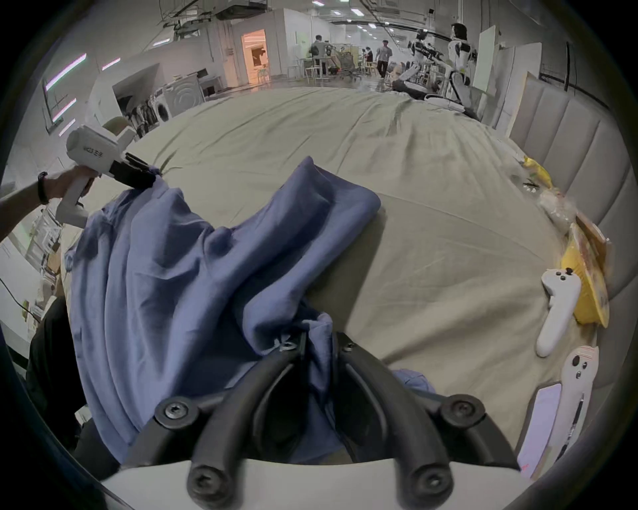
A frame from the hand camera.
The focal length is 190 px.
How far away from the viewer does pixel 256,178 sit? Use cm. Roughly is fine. 21 cm
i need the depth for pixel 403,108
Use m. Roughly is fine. 0.41 m
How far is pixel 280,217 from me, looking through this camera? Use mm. 126 mm
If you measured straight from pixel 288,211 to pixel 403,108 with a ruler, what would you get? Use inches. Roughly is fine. 22 in
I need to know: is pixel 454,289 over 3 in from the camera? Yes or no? Yes
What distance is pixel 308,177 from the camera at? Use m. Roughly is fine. 0.14 m
